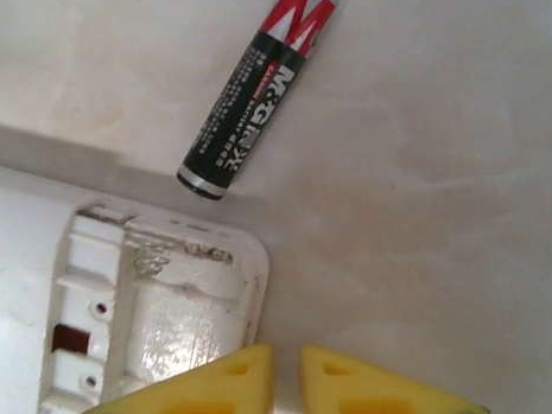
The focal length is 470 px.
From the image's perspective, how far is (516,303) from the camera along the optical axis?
87mm

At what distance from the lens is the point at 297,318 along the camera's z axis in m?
0.096

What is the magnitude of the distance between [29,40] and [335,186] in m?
0.071

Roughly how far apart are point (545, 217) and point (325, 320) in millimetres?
46

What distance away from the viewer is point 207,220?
9.6 centimetres

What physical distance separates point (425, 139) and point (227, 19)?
44 millimetres

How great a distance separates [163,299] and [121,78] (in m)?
0.045

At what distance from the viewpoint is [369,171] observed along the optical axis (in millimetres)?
88

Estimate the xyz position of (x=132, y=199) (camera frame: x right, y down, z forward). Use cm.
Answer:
(-3.0, -0.2, 9.9)

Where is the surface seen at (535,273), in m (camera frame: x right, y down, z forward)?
(0.048, 0.012, 0.085)

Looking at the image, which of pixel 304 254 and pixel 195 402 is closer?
pixel 195 402

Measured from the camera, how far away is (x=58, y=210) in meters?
0.085

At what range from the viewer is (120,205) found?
93mm

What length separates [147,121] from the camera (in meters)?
0.095

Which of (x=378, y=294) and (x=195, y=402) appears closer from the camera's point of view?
(x=195, y=402)

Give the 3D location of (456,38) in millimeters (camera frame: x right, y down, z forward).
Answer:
(32, -30, 81)

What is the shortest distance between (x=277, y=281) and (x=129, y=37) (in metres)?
0.057

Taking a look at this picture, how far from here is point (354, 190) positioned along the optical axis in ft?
0.292

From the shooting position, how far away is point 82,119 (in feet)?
0.320

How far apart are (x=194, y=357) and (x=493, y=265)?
0.197ft
